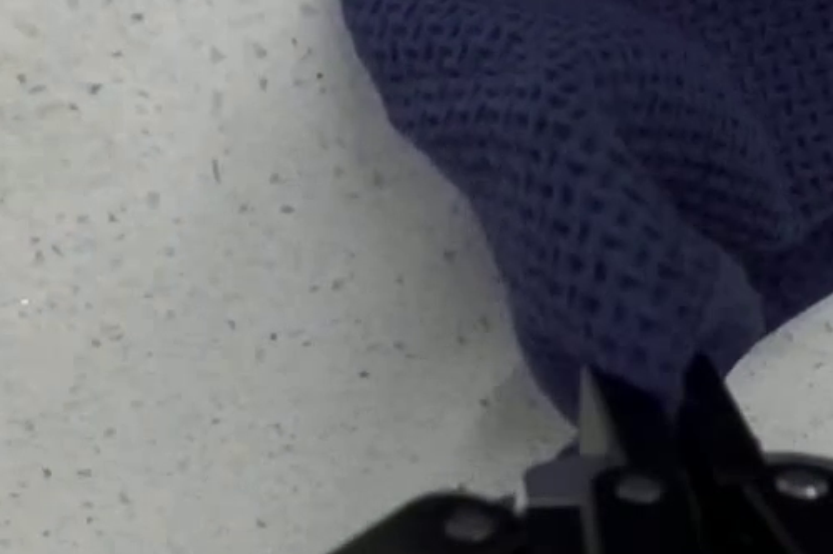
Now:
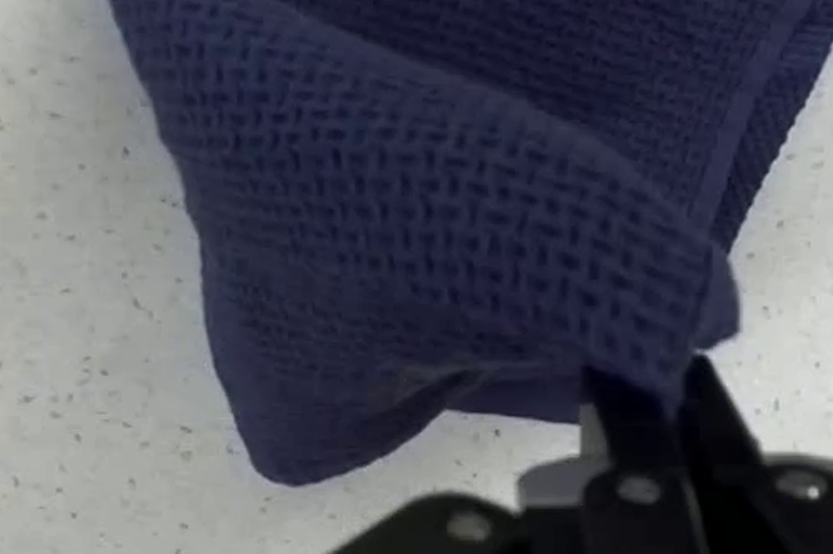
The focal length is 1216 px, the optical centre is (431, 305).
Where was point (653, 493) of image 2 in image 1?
on the gripper
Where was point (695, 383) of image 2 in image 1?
on the gripper
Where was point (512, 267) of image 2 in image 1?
moved
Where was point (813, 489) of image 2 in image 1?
on the gripper
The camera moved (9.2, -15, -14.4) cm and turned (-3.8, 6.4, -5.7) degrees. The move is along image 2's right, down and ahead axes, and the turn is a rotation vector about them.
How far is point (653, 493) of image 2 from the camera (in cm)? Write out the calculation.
In image 1: it moves with the camera, so can't triangulate
Depth by eye ≈ 12.4 cm
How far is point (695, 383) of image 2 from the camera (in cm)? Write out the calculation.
In image 1: it moves with the camera, so can't triangulate
Depth by eye ≈ 15.4 cm
